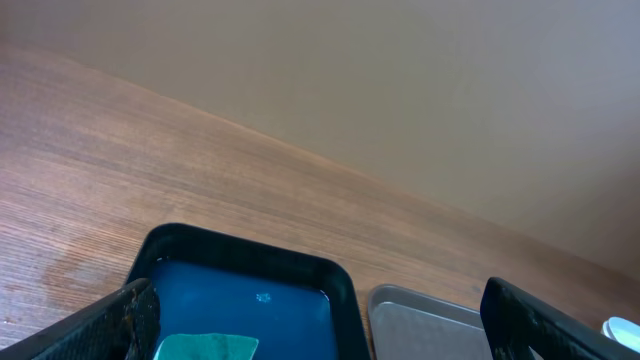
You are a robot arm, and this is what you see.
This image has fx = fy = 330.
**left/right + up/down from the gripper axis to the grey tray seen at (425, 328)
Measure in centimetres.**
The gripper should go 12 cm to the right and 24 cm down.

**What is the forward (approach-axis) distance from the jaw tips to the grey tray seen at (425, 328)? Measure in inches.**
Something like 7 in.

